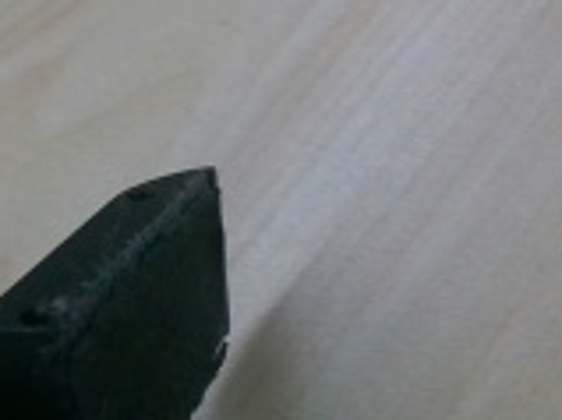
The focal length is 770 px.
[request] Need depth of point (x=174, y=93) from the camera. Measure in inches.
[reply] Depth: 5 in.
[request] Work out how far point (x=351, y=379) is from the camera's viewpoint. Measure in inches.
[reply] Looks like 4 in.
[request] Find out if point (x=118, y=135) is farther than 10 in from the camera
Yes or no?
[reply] no
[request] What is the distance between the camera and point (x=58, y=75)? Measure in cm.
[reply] Approximately 14 cm.
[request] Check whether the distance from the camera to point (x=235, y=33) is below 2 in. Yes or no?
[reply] no
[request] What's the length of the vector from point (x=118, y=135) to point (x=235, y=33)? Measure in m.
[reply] About 0.03 m.
